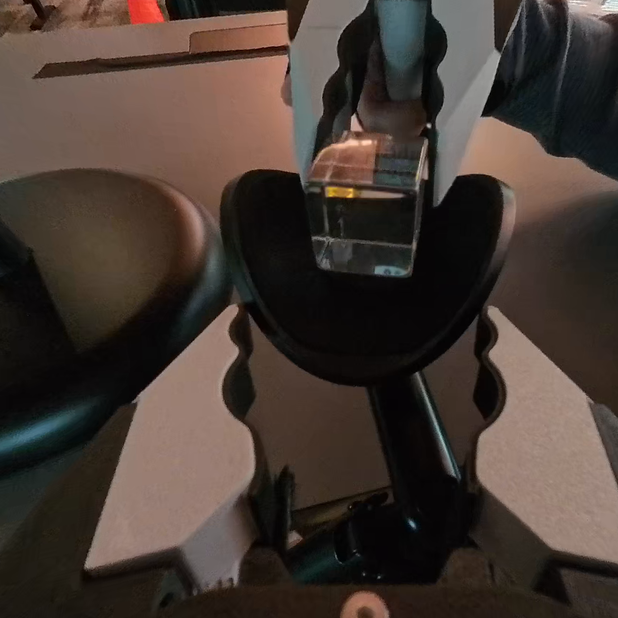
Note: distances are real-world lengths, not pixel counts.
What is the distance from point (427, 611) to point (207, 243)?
262 mm

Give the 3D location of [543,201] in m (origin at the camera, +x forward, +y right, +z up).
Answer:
(0.309, 0.194, 0.086)

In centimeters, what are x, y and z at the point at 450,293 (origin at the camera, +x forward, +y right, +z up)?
(13.6, 5.1, 0.5)

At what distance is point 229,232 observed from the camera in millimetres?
154

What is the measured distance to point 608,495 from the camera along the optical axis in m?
0.06

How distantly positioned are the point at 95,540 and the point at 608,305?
0.28 metres

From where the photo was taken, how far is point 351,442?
0.20m

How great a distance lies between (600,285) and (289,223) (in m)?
0.22

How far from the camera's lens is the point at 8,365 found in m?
0.22

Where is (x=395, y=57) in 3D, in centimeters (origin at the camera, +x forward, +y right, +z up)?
(20.8, 4.6, 12.4)

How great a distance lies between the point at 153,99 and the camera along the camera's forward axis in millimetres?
507

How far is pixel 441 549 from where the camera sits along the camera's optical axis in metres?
0.11

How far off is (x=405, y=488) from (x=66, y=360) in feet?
0.60

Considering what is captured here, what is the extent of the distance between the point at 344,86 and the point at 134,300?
15.9 centimetres

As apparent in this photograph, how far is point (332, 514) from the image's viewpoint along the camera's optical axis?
0.18 meters

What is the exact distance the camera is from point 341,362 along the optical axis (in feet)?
0.44

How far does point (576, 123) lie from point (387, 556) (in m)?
0.28

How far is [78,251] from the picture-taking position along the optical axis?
0.28 metres
